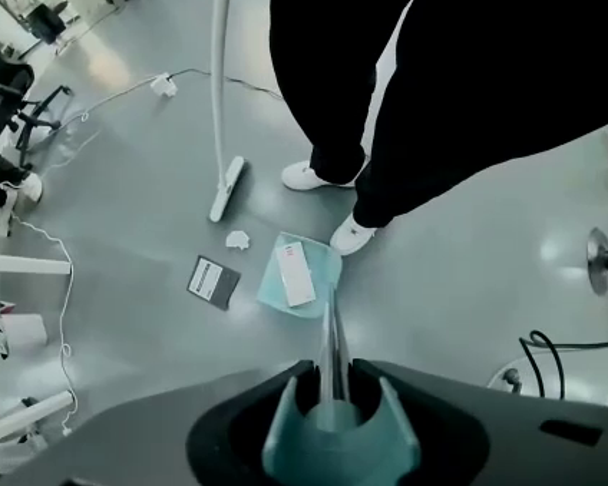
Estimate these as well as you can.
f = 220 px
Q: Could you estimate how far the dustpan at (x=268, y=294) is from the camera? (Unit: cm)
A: 72.2 cm or so.
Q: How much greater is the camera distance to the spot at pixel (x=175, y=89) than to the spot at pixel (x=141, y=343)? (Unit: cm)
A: Roughly 18.3 cm farther from the camera.
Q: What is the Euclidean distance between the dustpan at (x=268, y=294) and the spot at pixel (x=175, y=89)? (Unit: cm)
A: Around 110.6 cm.
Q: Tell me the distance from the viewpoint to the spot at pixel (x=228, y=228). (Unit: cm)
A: Its depth is about 78.4 cm.
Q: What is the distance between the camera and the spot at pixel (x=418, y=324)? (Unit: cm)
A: It's about 66.9 cm away.
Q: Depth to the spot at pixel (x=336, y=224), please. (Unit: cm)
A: That's 75.8 cm.
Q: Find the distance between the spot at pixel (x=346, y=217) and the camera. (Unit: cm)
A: Looks like 76.0 cm.
